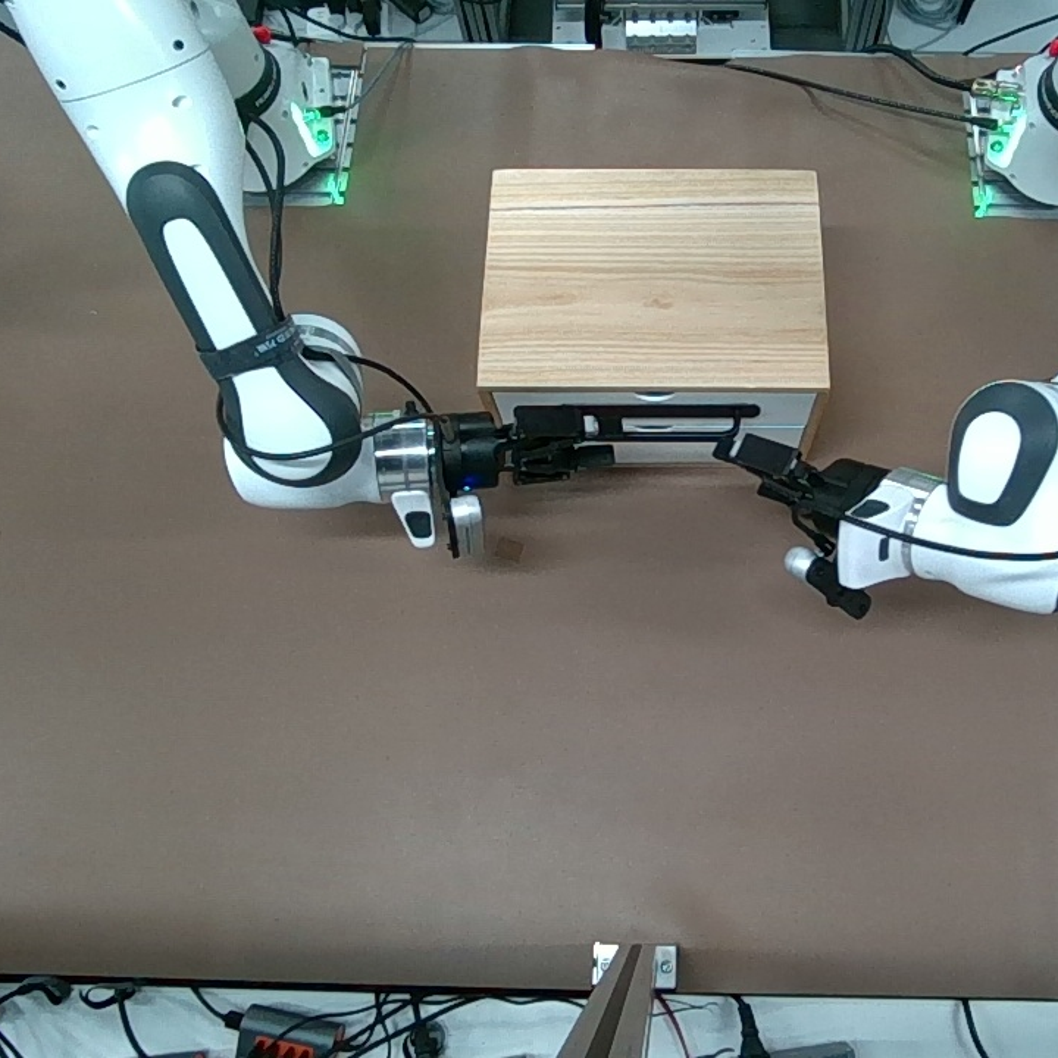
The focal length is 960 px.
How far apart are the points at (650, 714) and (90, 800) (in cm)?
60.1
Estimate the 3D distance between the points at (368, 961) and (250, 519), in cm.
50.9
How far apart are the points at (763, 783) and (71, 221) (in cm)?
113.7
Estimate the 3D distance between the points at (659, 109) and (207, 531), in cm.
80.1
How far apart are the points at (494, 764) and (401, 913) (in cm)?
17.2
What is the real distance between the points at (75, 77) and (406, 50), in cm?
79.7
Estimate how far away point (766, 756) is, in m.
1.034
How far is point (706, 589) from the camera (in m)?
1.096
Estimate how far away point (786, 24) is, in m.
2.358
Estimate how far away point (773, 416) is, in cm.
100.1
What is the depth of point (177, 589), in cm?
109.5
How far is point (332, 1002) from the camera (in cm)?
95.9
